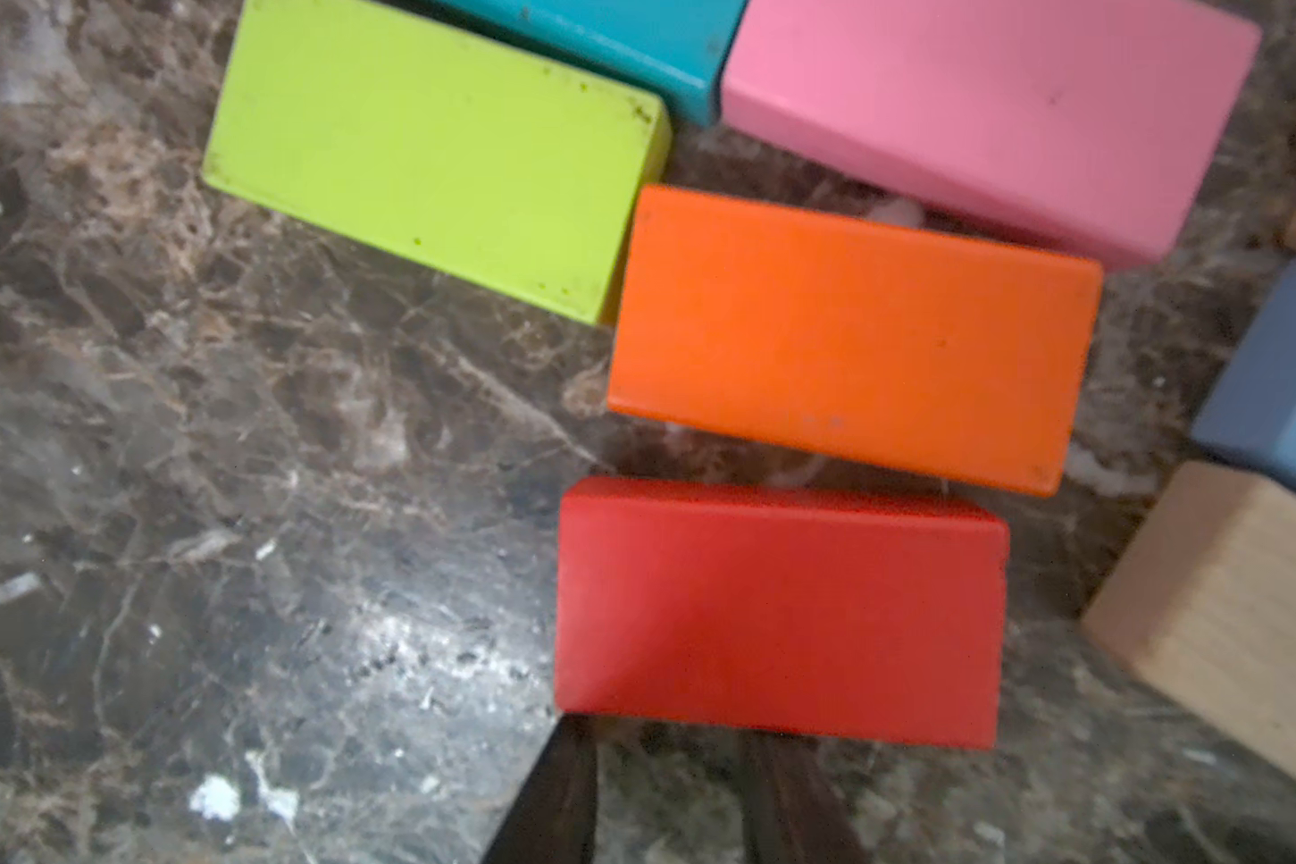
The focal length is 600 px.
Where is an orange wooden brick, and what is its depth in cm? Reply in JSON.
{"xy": [814, 331], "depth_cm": 7.9}
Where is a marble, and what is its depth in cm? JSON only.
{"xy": [201, 454], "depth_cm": 10.4}
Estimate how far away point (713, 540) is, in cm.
7.9
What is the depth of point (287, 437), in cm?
10.2
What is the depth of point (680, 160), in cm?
9.3
